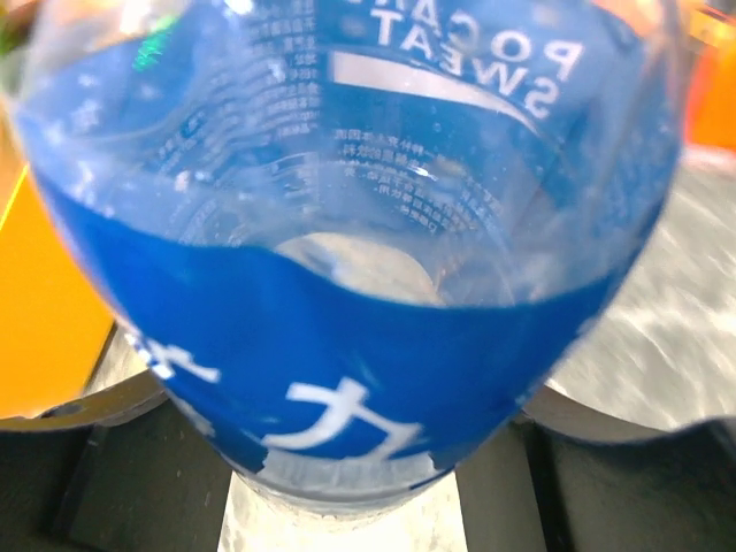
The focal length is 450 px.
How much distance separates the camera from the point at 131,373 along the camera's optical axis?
333 mm

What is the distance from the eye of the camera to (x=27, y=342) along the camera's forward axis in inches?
10.66

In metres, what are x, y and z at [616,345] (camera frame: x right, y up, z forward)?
(0.141, -0.038, 0.252)

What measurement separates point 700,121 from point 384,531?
293 millimetres

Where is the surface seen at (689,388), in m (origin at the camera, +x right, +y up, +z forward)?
(0.173, -0.059, 0.239)

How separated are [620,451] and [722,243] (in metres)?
0.27

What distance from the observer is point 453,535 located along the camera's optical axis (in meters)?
0.26

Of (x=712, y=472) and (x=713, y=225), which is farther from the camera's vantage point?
(x=713, y=225)

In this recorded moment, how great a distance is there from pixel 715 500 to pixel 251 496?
0.988 ft

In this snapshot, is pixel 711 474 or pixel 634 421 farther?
pixel 634 421

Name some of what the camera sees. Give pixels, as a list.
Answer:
- bottle (368, 288)

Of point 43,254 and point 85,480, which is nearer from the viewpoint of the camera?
point 85,480

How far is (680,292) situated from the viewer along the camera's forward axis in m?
0.25

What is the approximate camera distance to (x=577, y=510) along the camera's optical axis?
57 mm

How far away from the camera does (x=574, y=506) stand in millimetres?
58

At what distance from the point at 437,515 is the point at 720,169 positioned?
0.25m

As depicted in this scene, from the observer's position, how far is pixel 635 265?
0.845 feet

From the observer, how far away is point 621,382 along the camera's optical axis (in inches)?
9.75
